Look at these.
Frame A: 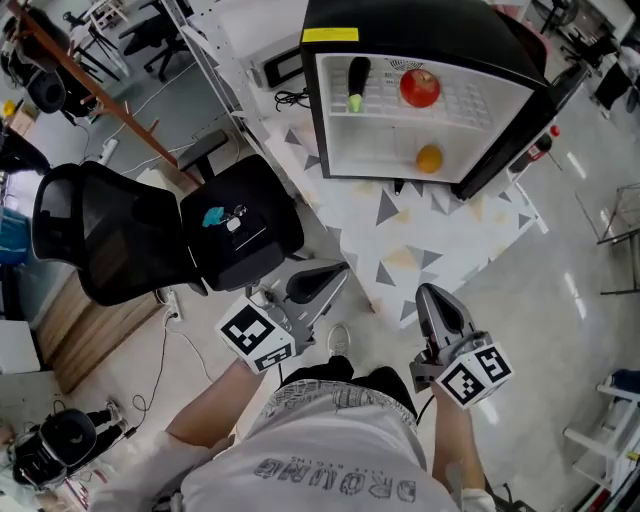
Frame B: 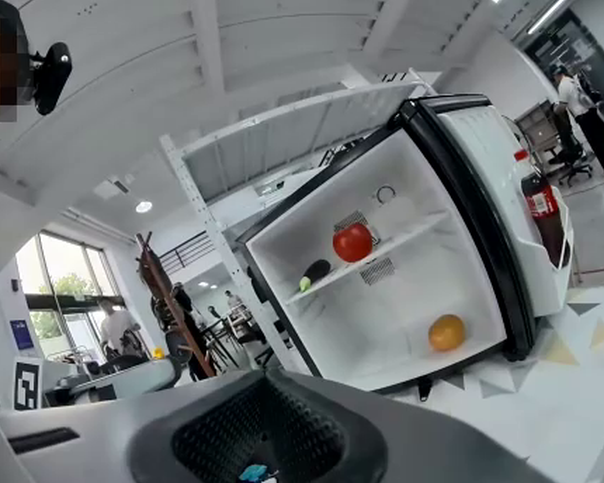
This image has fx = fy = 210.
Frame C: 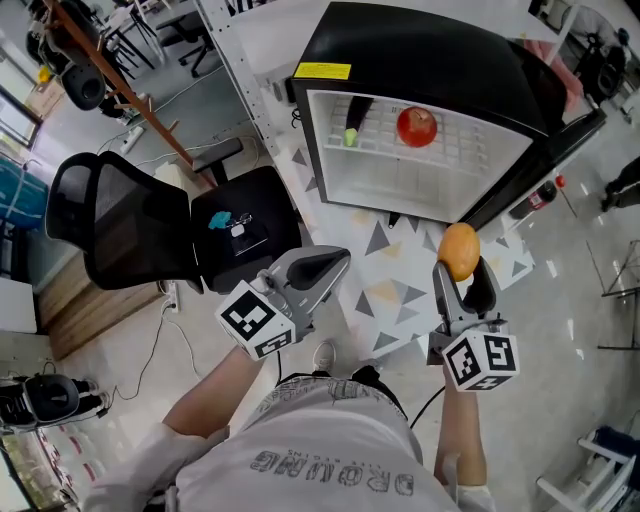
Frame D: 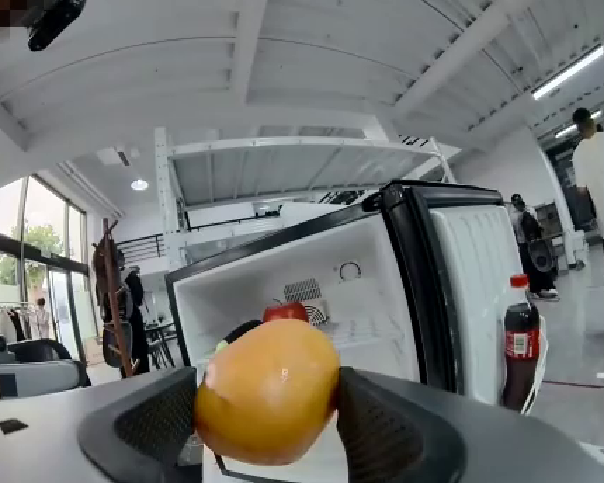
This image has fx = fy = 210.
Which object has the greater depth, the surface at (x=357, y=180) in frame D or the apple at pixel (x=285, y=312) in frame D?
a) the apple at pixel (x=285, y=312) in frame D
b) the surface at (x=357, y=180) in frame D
b
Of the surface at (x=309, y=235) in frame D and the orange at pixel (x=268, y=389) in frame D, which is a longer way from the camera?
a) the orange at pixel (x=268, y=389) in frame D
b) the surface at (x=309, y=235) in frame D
b
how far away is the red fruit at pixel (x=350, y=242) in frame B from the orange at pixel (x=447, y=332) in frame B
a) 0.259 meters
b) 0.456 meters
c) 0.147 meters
a
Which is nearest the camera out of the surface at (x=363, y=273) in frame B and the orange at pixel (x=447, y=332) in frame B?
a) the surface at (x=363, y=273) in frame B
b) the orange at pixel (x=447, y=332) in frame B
b
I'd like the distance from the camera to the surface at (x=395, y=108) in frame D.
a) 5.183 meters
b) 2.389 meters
b
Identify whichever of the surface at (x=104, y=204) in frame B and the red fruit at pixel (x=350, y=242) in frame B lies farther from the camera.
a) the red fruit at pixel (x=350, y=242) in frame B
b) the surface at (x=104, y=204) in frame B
b
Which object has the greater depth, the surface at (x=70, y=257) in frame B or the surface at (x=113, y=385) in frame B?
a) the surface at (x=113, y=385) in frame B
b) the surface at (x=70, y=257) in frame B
b
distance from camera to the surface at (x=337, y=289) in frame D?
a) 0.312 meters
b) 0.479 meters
b
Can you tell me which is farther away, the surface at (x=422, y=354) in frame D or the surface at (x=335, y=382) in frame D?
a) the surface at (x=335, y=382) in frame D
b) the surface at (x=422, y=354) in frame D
b
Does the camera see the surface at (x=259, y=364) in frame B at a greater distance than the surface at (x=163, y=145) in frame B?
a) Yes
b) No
a
